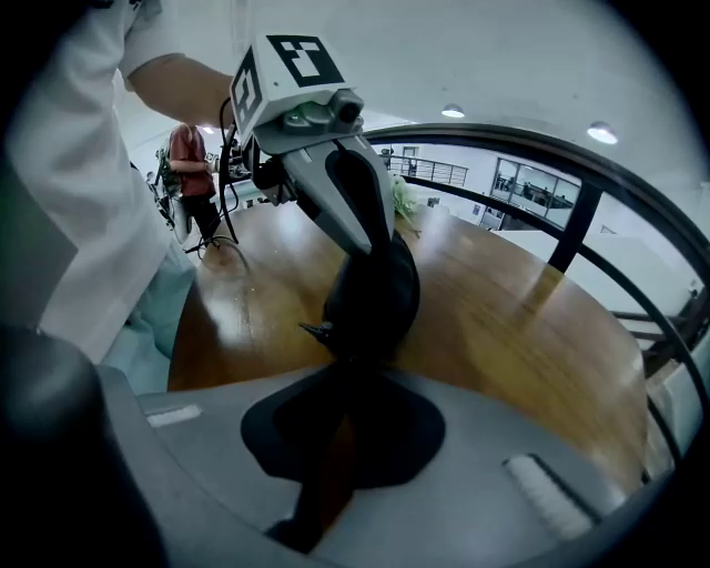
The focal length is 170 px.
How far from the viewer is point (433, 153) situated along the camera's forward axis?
456.8cm

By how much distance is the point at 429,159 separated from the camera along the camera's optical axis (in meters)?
4.724

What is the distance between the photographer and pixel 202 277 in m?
0.213

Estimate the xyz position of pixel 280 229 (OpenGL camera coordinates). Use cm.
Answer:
(-15.9, 11.0, -34.7)

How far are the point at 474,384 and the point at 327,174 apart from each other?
0.198 m

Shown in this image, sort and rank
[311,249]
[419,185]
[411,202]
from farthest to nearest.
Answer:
[419,185] > [411,202] > [311,249]

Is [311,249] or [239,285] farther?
[311,249]

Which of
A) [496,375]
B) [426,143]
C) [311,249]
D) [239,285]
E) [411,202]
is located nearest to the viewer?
[496,375]

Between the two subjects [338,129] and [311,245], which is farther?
[311,245]

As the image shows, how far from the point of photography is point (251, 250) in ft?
0.897

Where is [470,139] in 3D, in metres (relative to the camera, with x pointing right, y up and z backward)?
(0.377, 0.442, -0.371)

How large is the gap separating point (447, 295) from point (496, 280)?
9.9 centimetres

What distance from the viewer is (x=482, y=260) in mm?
237

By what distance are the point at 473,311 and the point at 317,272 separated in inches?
7.56

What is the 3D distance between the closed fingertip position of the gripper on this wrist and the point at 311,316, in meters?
0.066

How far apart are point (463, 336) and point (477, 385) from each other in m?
0.047

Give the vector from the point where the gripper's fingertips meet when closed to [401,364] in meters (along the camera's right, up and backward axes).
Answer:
(0.046, -0.015, -0.015)

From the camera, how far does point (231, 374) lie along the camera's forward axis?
110 mm

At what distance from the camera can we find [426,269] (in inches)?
8.66

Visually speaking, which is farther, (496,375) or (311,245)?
(311,245)

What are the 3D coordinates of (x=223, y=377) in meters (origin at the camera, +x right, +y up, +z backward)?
(-0.107, -0.082, -0.107)

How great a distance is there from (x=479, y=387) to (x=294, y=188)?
8.66 inches

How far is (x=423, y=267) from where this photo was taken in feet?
0.726

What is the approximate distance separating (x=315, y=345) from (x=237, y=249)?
0.852 ft

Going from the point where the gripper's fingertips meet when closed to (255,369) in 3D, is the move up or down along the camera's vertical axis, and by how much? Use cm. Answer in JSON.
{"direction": "down", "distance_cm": 2.2}

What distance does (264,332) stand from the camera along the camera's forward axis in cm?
14.5

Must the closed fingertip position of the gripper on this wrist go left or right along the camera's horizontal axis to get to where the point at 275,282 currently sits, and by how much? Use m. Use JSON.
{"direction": "left", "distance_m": 0.090}
